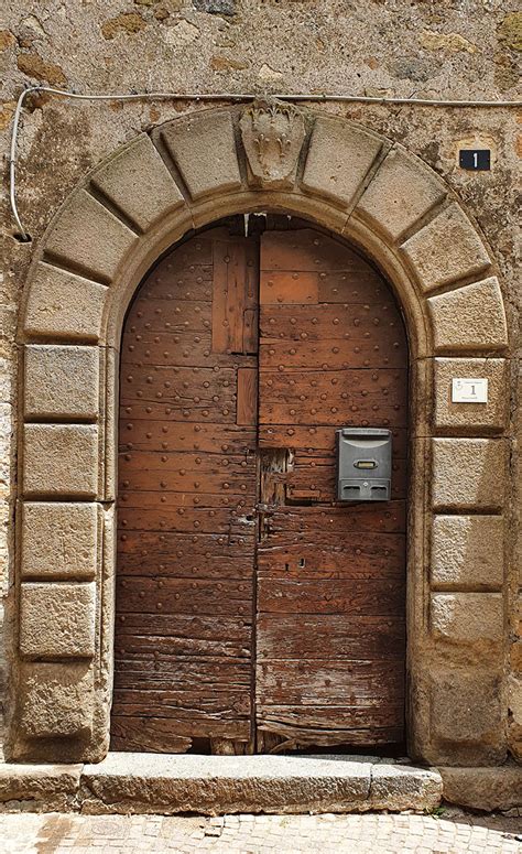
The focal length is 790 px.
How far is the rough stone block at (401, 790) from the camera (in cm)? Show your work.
Edge pixels: (369, 787), (442, 793)
Physical span ≈ 33.1 cm
Span in pixels = √((442 − 369)² + (793 − 787)²) = 73 px
Depth = focal length × physical span ÷ span in pixels = 790 × 33.1 ÷ 73 = 358.2 cm
